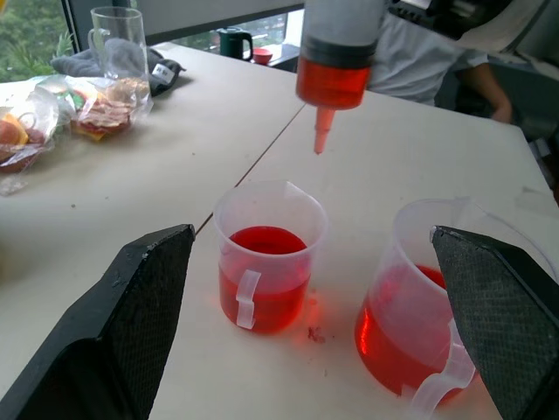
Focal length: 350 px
**Question:** distance the person located at column 420, row 52 and point column 129, row 66
(Unit: cm) Number only.
**Answer:** 78.1

**Question:** Not the pixel distance, the real one: how far is point column 103, row 115 from point column 108, row 191 in cm? Number only.
**Answer:** 12.0

**Question:** Depth of the person located at column 420, row 52 minus depth of point column 41, row 207 in cm? Number only.
**Answer:** 60.7

**Question:** Check whether point column 129, row 66 lies at a greater depth than point column 504, row 116. Yes or no?
**Answer:** no

**Question:** How much distance separates the camera from point column 103, row 115 in cm? Number only.
**Answer:** 41.9

**Question:** how far between point column 79, row 192 and point column 41, row 207
(Unit: cm) Number only.
**Answer:** 3.6

